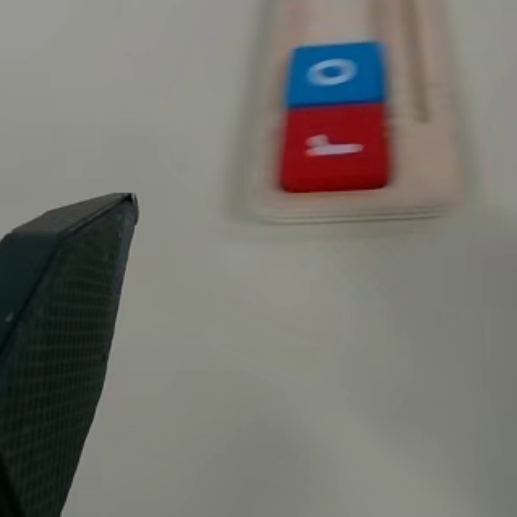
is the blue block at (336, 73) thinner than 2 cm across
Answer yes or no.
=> no
